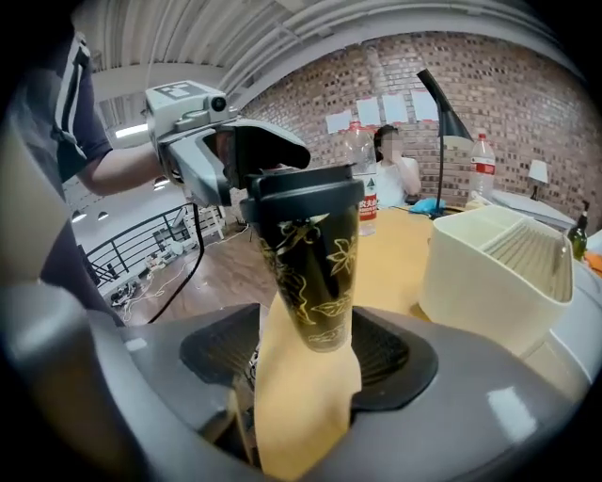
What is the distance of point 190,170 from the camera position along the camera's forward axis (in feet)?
0.248

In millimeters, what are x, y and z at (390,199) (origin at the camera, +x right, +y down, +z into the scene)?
(648, -282, 946)

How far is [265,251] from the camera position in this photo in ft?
0.295

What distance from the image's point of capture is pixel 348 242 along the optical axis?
0.083 m

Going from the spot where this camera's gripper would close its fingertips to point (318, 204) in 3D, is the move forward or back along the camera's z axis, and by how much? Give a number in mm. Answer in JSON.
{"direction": "back", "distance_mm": 40}

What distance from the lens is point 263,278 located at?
1451mm

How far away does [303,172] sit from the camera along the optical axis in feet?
0.212

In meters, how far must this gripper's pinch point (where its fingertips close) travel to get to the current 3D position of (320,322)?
0.028

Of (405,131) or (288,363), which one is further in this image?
(405,131)

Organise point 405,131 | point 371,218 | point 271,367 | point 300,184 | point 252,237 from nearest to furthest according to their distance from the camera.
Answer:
1. point 300,184
2. point 271,367
3. point 371,218
4. point 405,131
5. point 252,237

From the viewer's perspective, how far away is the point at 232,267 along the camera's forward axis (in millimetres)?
1734

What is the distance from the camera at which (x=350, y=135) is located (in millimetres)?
311

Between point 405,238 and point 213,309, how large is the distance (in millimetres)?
1560

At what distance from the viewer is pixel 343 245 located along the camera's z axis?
3.22 inches

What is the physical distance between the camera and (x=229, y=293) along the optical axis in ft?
4.294

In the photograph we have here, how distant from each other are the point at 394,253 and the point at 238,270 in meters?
1.745

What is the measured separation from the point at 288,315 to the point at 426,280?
19.3 cm

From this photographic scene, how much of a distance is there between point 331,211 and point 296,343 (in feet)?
0.581

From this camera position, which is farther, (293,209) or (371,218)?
(371,218)

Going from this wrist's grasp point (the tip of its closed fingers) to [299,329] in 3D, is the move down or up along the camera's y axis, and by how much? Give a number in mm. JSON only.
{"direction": "down", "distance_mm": 40}

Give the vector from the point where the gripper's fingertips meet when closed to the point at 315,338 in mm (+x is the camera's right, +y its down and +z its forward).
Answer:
(18, 48, 17)

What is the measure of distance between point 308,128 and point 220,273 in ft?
7.047

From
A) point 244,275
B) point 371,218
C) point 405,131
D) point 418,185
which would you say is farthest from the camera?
point 244,275

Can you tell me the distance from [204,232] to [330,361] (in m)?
3.871

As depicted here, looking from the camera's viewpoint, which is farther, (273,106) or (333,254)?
(273,106)

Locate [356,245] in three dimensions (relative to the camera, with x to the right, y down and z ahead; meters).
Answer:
(0.035, 0.006, 0.093)

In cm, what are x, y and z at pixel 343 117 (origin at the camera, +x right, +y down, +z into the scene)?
(42.4, -127.9, 122.0)
